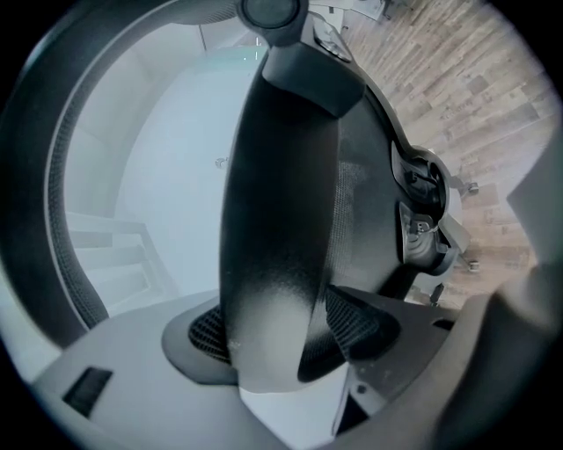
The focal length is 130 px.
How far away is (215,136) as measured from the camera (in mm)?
705

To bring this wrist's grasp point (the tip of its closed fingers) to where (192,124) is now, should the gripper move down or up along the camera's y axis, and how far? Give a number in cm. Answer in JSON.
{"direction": "up", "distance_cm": 75.2}

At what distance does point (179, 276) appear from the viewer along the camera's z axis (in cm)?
77.6

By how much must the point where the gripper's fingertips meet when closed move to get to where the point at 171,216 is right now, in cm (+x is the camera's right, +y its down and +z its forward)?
(-76.5, -10.2, 63.3)

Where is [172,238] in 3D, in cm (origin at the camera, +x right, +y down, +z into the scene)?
(-77.0, 10.4, 76.2)

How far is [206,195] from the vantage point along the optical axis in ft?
2.430

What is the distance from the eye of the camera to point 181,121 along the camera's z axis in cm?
67.8

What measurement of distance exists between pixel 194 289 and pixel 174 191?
2.285ft

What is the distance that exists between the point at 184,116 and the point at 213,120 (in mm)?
275

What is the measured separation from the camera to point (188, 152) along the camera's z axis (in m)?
0.698

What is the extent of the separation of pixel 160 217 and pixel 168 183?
248 mm

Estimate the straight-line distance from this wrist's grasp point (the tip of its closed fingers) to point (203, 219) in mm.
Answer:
838

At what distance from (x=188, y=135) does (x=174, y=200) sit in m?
0.458

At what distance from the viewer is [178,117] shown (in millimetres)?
670

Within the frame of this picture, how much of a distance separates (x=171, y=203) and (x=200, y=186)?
0.255 meters

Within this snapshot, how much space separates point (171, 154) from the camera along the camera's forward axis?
68.7cm

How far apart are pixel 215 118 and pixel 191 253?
93.7cm

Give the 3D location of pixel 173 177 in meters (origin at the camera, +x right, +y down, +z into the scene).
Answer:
(-0.729, -0.310, 0.705)

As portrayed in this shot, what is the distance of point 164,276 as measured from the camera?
0.768m

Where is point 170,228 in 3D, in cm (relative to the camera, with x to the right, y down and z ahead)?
(-78.2, 3.0, 75.1)

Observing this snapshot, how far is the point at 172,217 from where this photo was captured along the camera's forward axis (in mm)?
744
